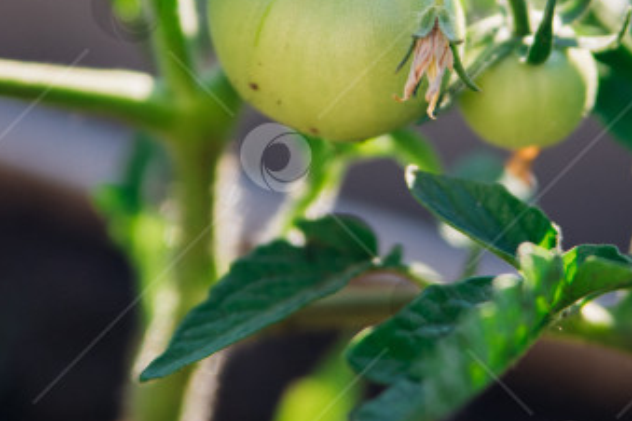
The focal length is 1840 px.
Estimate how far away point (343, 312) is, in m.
0.390
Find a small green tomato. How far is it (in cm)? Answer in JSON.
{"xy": [316, 32], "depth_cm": 31.3}
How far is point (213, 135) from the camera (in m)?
0.397
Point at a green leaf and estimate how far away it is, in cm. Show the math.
Pixel: (271, 289)
Edge pixels: (142, 373), (368, 228)
Size in the image = √((368 - 142)² + (373 - 228)²) = 269 px
Real size ≈ 5.0 cm
Depth = focal length · real size / size in the image = 1840 · 5.0 / 269 = 34.2 cm
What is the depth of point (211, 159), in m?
0.403
